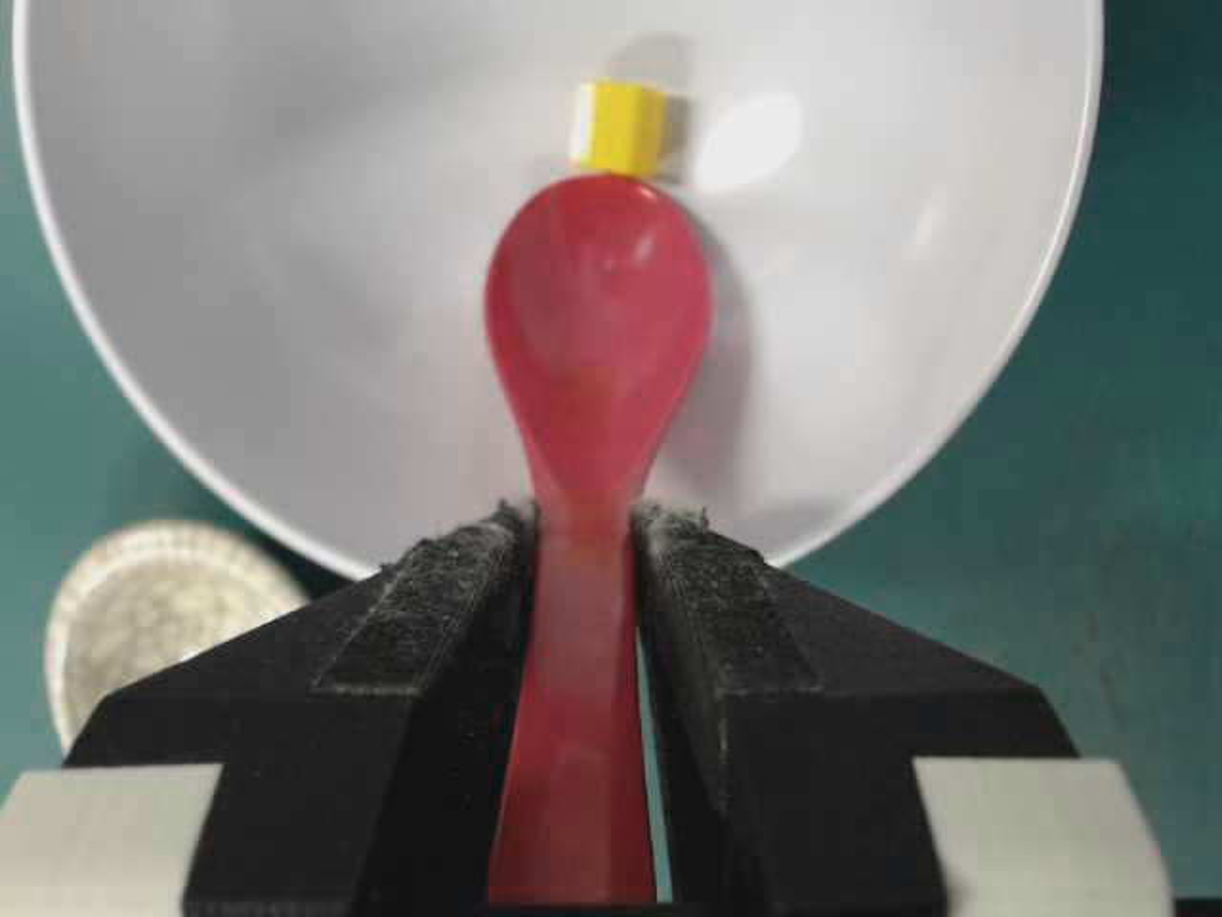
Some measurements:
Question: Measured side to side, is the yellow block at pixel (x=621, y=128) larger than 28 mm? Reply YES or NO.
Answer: NO

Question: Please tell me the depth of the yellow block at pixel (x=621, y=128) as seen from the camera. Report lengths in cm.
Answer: Its depth is about 21.5 cm.

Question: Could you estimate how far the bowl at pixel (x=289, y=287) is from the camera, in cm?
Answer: The camera is 21.7 cm from the bowl at pixel (x=289, y=287).

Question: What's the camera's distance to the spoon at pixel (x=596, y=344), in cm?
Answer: The camera is 20.6 cm from the spoon at pixel (x=596, y=344).

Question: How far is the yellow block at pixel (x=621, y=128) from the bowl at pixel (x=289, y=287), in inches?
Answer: About 2.5 in apart.

